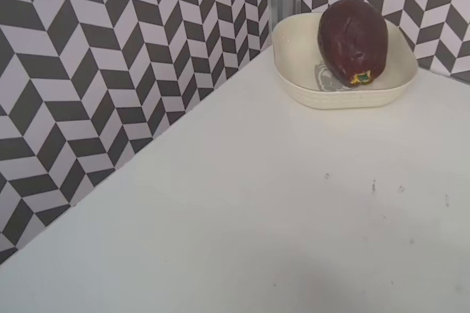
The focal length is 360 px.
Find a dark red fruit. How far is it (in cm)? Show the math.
Location: (351, 42)
Endpoints: (317, 43), (388, 43)
Span in pixels = 388 − 317 = 71 px
True span ≈ 7.4 cm
Depth = focal length × true span ÷ span in pixels = 360 × 7.4 ÷ 71 = 37.5 cm
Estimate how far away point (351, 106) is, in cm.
38.4
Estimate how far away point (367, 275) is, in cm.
25.6
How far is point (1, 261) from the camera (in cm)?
33.5
